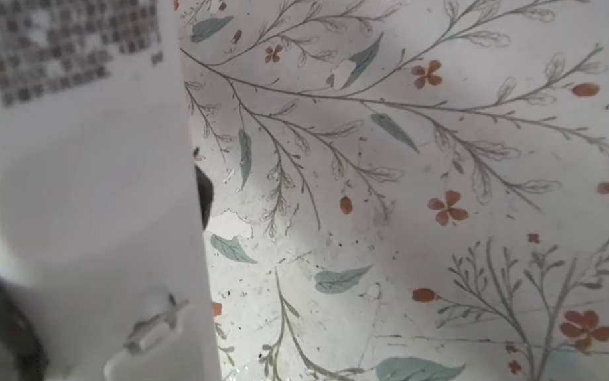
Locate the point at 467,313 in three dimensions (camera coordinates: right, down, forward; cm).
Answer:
(5.9, 4.5, 19.5)

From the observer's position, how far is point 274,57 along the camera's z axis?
269 mm

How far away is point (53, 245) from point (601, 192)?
0.193 metres

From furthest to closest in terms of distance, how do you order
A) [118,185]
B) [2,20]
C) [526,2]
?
[526,2] → [118,185] → [2,20]

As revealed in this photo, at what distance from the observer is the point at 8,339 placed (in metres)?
0.063

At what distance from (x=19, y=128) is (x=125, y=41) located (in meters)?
0.022

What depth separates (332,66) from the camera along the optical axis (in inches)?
9.93

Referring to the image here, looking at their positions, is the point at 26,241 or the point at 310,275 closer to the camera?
the point at 26,241

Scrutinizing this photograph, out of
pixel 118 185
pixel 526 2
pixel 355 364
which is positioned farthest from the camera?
pixel 526 2

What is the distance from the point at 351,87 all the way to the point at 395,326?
0.368 ft

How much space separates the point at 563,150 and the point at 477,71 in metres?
0.047

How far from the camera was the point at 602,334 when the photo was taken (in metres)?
0.182

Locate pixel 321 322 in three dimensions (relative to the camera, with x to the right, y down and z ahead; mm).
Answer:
(5, 56, 211)

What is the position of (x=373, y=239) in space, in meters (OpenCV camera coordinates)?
(0.028, 0.021, 0.216)

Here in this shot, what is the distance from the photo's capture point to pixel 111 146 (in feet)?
0.238

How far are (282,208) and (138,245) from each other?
0.510 ft

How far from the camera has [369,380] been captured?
198 mm

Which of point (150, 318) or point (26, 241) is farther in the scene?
point (150, 318)

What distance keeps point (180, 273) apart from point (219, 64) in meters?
0.215

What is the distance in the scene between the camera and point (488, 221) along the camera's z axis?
0.204m

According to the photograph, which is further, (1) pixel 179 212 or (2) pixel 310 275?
(2) pixel 310 275

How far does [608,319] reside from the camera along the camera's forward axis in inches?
7.18

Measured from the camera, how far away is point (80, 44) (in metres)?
0.064
